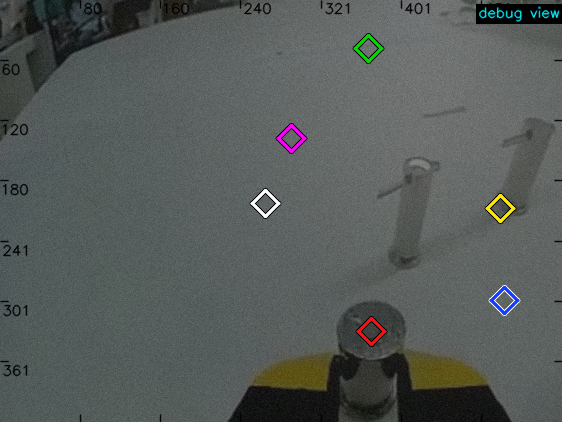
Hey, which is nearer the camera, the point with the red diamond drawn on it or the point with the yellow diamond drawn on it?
point with the red diamond drawn on it
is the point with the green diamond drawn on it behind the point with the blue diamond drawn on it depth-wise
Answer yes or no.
yes
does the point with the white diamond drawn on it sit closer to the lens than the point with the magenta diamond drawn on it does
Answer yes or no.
yes
